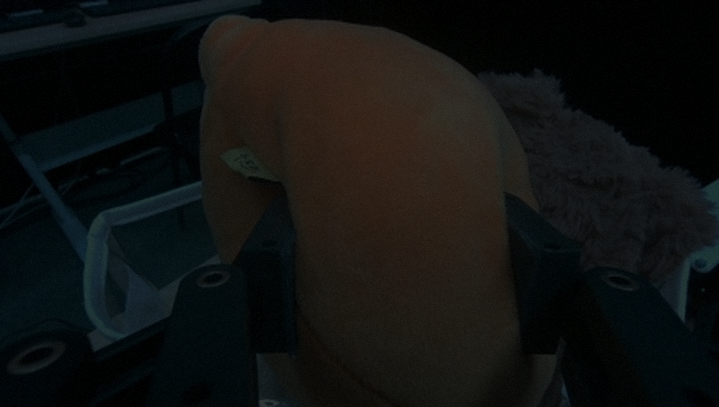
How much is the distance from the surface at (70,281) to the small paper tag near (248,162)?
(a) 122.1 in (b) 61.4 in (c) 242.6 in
b
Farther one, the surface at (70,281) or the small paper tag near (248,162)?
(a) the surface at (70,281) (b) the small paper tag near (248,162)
a
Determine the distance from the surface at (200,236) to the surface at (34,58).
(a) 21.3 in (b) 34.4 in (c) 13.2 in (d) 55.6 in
b
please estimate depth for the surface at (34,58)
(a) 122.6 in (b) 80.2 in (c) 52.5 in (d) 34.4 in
c
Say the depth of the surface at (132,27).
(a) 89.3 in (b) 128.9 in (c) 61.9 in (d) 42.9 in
d
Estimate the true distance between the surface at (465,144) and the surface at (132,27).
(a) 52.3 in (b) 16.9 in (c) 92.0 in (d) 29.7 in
a
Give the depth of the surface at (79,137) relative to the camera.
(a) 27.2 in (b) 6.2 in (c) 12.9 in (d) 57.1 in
d
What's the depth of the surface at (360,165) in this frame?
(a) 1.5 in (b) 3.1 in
b
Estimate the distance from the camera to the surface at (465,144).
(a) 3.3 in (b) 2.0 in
a
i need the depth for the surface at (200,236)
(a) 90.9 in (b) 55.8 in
b
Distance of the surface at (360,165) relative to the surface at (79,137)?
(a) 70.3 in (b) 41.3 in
a
